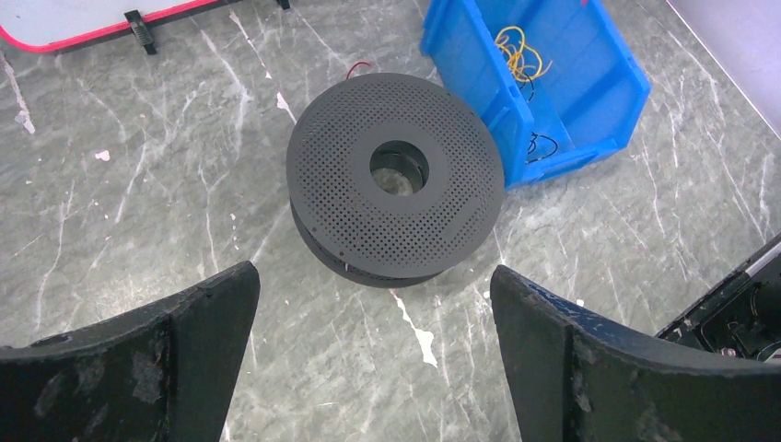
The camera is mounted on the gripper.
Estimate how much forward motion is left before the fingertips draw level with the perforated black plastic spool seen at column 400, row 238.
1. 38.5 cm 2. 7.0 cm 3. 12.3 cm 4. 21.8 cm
3. 12.3 cm
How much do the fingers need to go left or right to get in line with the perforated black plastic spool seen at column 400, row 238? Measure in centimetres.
right 1.4 cm
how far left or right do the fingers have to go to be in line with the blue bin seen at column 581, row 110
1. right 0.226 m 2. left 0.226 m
1. right 0.226 m
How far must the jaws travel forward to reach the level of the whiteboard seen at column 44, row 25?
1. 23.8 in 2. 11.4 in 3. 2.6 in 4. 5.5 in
2. 11.4 in
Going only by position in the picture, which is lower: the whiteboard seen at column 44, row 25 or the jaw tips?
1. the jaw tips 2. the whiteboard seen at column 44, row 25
1. the jaw tips
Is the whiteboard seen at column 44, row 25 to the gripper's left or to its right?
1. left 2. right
1. left
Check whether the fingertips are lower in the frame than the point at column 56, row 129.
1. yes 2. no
1. yes
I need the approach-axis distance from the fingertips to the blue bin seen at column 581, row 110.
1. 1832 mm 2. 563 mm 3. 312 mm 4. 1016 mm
3. 312 mm
